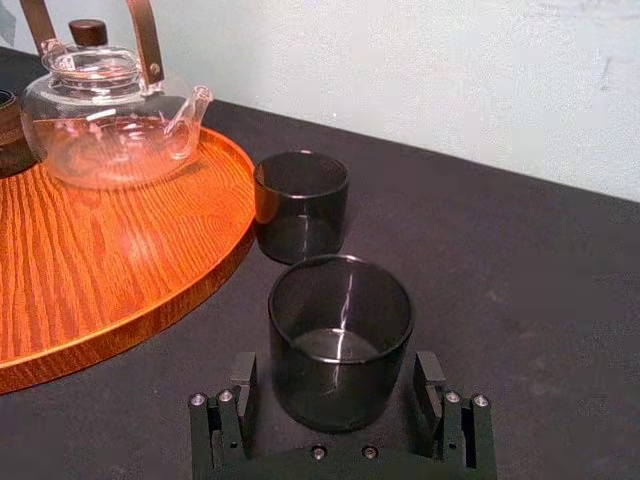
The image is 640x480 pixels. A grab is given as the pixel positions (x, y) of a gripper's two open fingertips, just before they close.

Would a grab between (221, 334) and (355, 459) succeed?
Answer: No

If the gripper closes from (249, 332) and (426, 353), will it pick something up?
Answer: Yes

